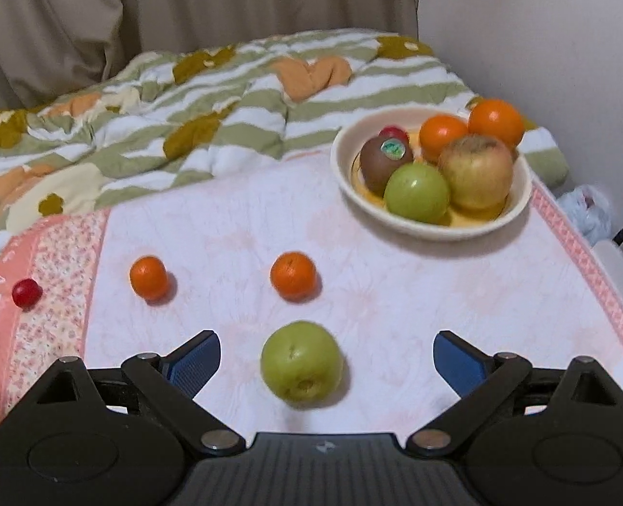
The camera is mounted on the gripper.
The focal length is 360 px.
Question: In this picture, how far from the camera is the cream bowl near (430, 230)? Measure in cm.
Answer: 27.2 cm

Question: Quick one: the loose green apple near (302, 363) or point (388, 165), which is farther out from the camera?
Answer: point (388, 165)

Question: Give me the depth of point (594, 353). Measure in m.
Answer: 0.221 m

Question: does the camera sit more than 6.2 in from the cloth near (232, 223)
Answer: yes

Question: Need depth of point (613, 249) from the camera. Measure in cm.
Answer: 23.7 cm

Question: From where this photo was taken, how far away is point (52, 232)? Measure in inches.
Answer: 14.4 in

